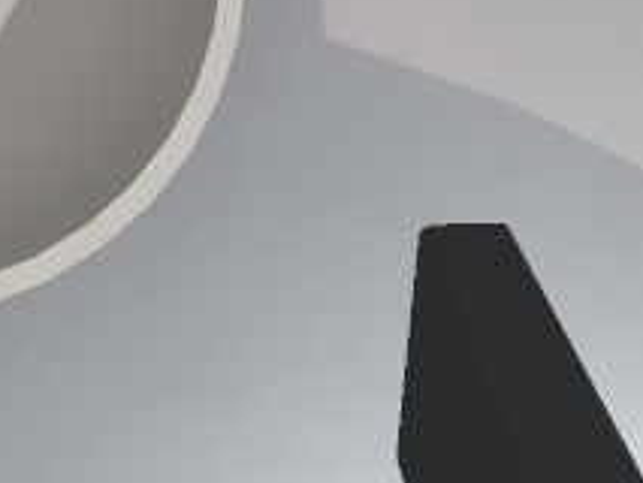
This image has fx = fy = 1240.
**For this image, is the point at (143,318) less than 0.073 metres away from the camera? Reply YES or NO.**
NO.

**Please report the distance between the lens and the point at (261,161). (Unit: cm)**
16.8 centimetres.

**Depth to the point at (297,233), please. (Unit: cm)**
Looks like 16.9 centimetres.

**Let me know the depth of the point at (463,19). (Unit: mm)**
The depth is 179 millimetres.

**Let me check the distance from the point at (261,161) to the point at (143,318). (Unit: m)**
Looks like 0.027 metres.

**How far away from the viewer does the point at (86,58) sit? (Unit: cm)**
Close to 15.7 centimetres.

